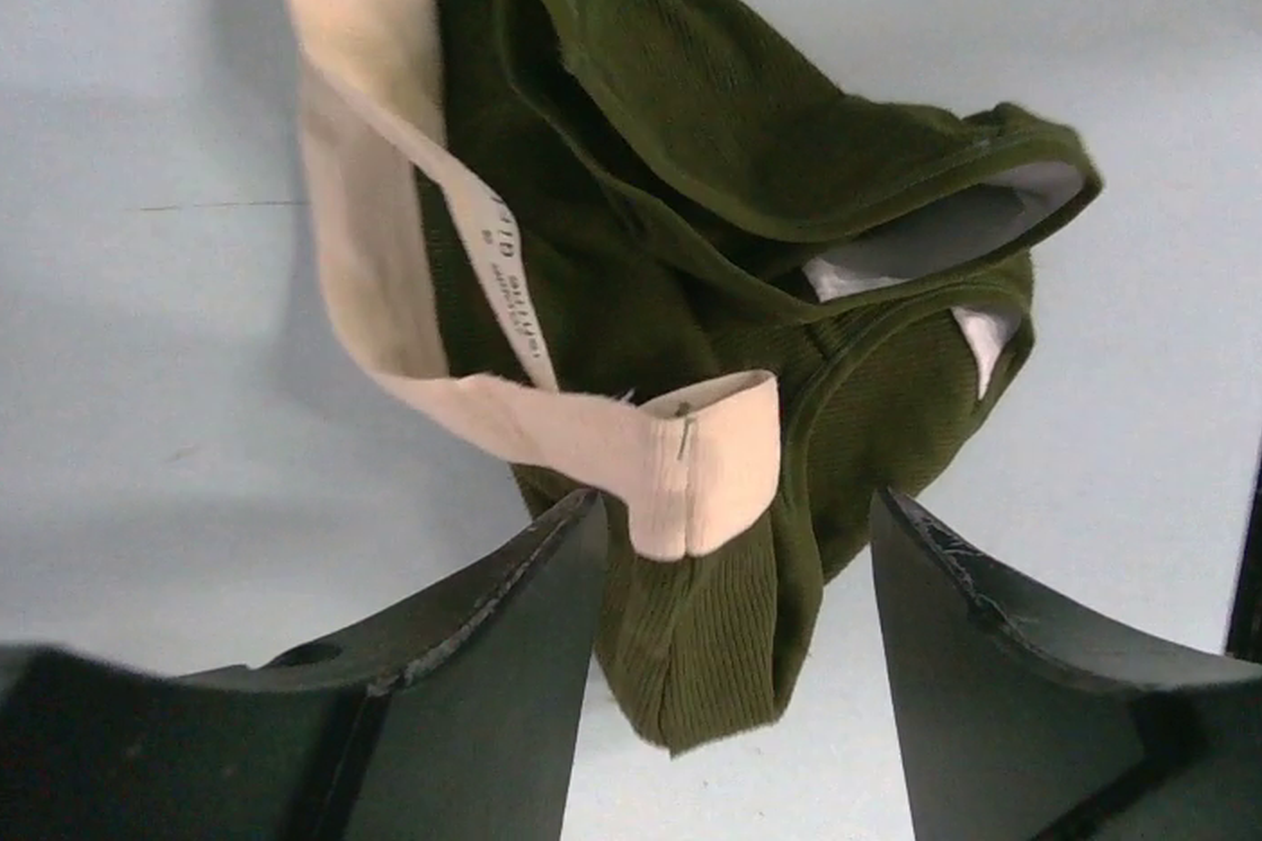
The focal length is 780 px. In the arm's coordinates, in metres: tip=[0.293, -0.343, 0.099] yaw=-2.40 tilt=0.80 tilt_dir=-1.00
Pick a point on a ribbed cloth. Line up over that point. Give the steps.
Ribbed cloth: pixel (687, 162)
Spot straight below the gripper: (717, 487)
Offset right in the image ≈ -0.002 m
Offset up in the image ≈ 0.078 m
Image right, in the arm's axes = (cos(yaw), sin(yaw)) = (cos(-2.40), sin(-2.40)) = (-0.737, -0.675)
Image up, in the arm's axes = (-sin(yaw), cos(yaw)) = (0.675, -0.737)
Move = offset right × image right + offset up × image up = -0.002 × (-0.737, -0.675) + 0.078 × (0.675, -0.737) = (0.054, -0.056) m
Goal = tip + move = (0.293, -0.343) + (0.054, -0.056) = (0.347, -0.399) m
Distance to move = √(0.054² + (-0.056)²) = 0.078 m
Lined up already (within 0.02 m)? 0.078 ≥ 0.02, so no
